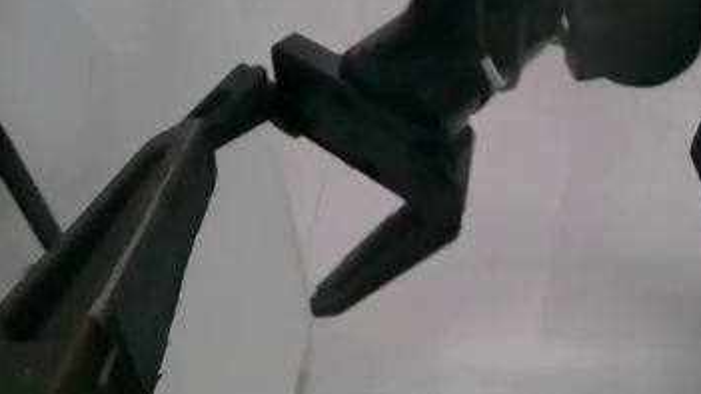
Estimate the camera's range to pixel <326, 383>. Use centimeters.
87.3 cm.

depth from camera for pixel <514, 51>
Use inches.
12.1 in.

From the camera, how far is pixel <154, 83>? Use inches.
17.6 in.

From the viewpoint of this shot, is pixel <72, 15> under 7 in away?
Nope.

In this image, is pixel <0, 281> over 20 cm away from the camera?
Yep.

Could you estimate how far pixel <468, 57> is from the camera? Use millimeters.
285 mm.

